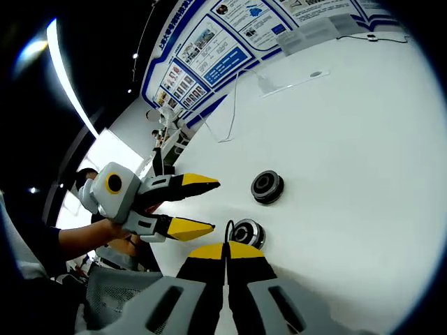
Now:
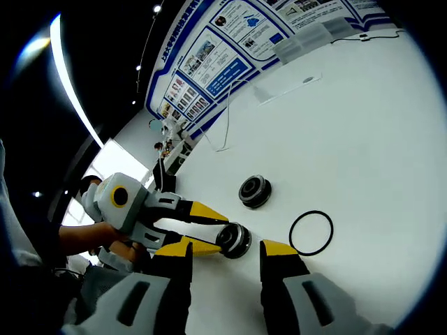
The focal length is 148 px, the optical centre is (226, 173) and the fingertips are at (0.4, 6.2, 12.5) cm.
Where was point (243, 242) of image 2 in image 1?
[259, 240]
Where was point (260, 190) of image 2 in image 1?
[274, 186]
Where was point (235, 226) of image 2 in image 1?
[250, 224]
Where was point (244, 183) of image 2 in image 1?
[256, 178]
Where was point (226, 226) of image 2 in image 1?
[240, 223]
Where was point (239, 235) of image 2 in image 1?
[254, 233]
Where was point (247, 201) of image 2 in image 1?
[261, 197]
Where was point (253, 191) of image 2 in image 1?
[267, 187]
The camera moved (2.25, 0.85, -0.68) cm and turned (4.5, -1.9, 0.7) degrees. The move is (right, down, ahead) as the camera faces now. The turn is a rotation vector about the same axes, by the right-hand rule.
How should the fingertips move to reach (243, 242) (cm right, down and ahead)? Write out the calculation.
Same point in image 1: (259, 240)
Lens distortion: small
Without the rotation = (259, 240) rotated by (-4.5, 1.9, -0.7) degrees = (267, 255)
Parallax in x = 267 - 243 = 24 px
Pixels from centre = 267 - 226 = 41 px
Depth = (focal length · move right - pixels from centre · move ahead) / parallax = (148 · 2.25 - 41 · (-0.68)) / 24 = (333 - (-27.88)) / 24 = 360.88 / 24 = 15.0 cm
Right of the camera ≈ 1.9 cm
Down from the camera ≈ 7.7 cm
From the fingertips = (right, down, depth) - fingertips = (1.9, 7.7, 15.0) - (0.4, 6.2, 12.5) = (1.5, 1.5, 2.5) cm
Would the fingertips close on that exact spot? no
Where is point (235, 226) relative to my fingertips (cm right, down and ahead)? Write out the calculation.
Same point in image 1: (250, 224)
Lens distortion: small
Without the rotation = (250, 224) rotated by (-4.5, 1.9, -0.7) degrees = (257, 237)
Parallax in x = 257 - 235 = 22 px
Pixels from centre = 257 - 226 = 31 px
Depth = (focal length · move right - pixels from centre · move ahead) / parallax = (148 · 2.25 - 31 · (-0.68)) / 22 = (333 - (-21.08)) / 22 = 354.08 / 22 = 16.1 cm
Right of the camera ≈ 1.1 cm
Down from the camera ≈ 6.1 cm
From the fingertips = (right, down, depth) - fingertips = (1.1, 6.1, 16.1) - (0.4, 6.2, 12.5) = (0.7, -0.1, 3.6) cm
Would the fingertips close on that exact spot? no
